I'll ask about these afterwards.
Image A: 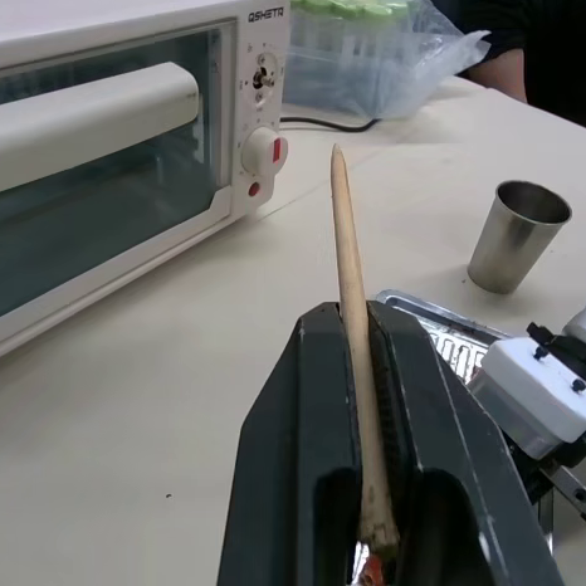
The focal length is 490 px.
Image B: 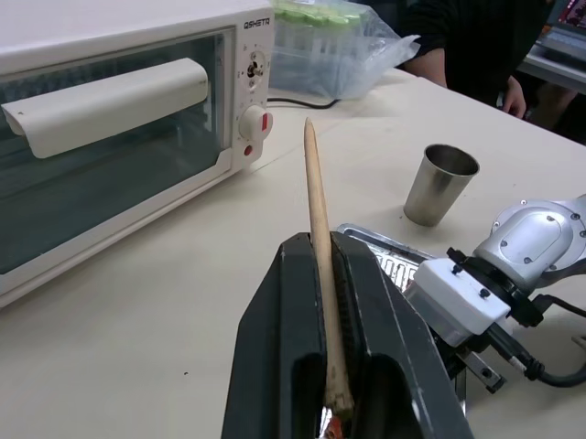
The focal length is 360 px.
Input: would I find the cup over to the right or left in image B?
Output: right
